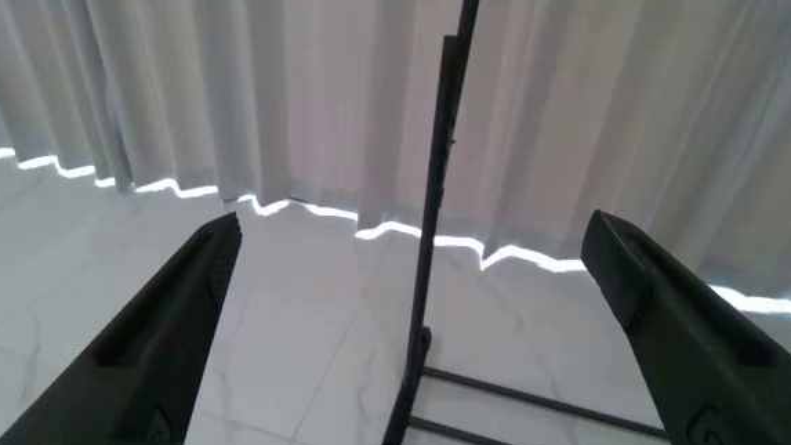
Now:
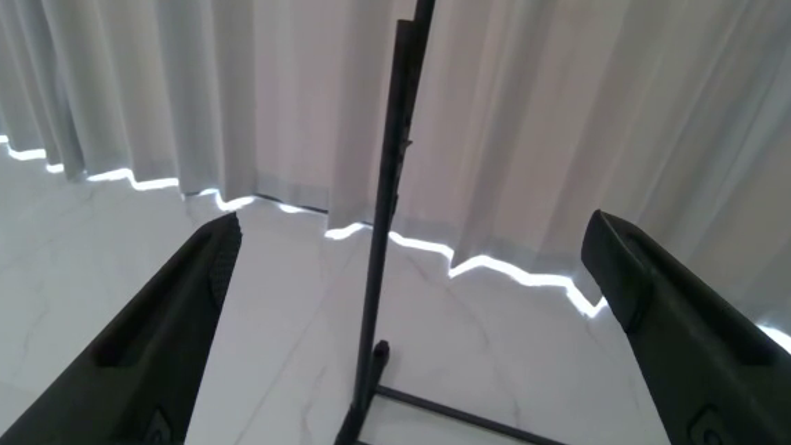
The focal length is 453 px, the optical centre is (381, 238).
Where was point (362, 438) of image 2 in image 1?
[414, 414]
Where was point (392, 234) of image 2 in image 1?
hidden
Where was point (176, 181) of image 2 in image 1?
[215, 189]
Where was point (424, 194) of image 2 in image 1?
[452, 189]
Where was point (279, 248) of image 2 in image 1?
[318, 246]
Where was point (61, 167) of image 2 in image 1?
[112, 181]
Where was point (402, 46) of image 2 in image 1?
[449, 58]
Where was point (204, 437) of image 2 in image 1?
[271, 417]
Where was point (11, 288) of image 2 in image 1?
[80, 293]
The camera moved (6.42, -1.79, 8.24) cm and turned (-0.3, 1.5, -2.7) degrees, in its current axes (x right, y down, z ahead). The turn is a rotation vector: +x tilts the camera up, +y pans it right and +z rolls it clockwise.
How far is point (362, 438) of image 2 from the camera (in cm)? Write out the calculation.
Match in image 1: (414, 414)
Lens distortion: small
Corrected for the turn = (414, 414) rotated by (0.3, -1.5, 2.7) degrees = (394, 412)
Disparity in x = 394 − 362 = 32 px
Pixels from centre = 394 − 381 = 13 px
Depth = (focal length × move right − pixels from centre × move ahead) ÷ disparity = (453 × 6.42 − 13 × 8.24) ÷ 32 = (2908.26 − 107.12) ÷ 32 = 2801.14 ÷ 32 = 87.5 cm
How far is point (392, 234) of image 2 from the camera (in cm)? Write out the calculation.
Match in image 1: hidden, so can't triangulate
Estimated depth ≈ 140.5 cm
